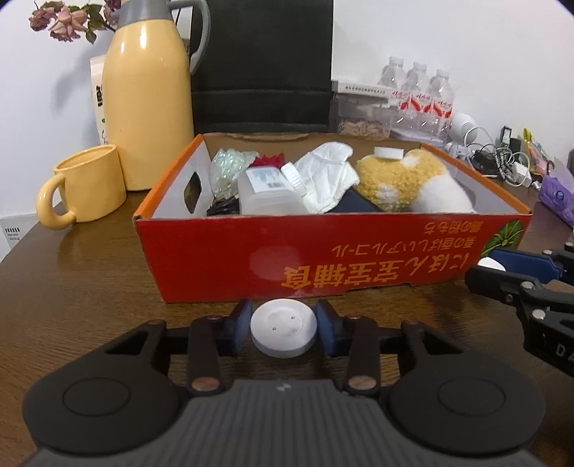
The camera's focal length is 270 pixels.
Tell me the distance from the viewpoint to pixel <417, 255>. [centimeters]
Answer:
I'd estimate 17.5 cm.
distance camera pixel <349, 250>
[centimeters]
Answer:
The depth is 16.4 cm.
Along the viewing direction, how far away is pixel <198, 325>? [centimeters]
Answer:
Pixel <198, 325> sits about 9.2 cm away.
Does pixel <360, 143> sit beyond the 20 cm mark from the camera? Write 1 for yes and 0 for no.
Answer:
1
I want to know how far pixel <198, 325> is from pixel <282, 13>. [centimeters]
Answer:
~49.4 cm
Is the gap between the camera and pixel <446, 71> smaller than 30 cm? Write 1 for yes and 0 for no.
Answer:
0
